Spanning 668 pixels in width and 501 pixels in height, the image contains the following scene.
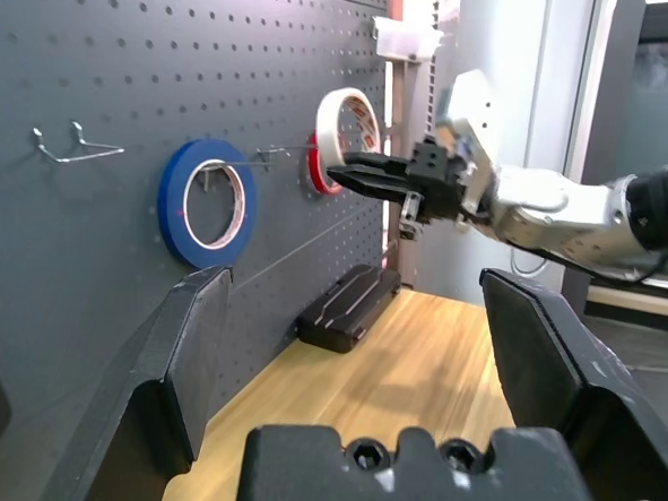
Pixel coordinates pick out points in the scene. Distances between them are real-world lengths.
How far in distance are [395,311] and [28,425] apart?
0.468 m

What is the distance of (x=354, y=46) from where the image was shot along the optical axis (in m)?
0.613

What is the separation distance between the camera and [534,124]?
2.821 ft

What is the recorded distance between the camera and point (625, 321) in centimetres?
169.1

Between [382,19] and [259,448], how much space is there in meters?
0.709

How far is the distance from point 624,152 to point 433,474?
151.7 cm

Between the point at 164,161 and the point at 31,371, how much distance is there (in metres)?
0.178

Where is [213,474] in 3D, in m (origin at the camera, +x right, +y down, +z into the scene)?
(-0.107, 0.197, 0.384)

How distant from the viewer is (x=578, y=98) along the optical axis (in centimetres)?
82.7

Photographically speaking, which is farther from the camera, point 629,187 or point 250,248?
point 250,248

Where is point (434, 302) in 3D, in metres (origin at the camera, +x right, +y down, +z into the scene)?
(0.152, 0.078, 0.677)

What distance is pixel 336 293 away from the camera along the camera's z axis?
0.633m

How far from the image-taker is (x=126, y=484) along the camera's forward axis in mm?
71

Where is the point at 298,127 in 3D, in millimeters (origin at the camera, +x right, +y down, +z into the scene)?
(-41, -144, 519)

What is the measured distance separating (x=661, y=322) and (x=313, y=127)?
5.593 feet

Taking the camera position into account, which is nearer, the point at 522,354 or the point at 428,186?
the point at 522,354

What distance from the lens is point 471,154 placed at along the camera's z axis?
1.011 ft

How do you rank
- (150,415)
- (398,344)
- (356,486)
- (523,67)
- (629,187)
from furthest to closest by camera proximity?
(523,67) > (398,344) > (629,187) > (150,415) > (356,486)

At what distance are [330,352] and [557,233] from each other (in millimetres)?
311

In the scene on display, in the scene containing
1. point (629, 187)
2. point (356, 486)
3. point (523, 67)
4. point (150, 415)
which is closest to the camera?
point (356, 486)

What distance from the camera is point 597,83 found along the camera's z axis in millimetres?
808

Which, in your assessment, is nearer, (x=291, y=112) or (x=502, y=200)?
(x=502, y=200)

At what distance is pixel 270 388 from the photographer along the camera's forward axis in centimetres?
49.1
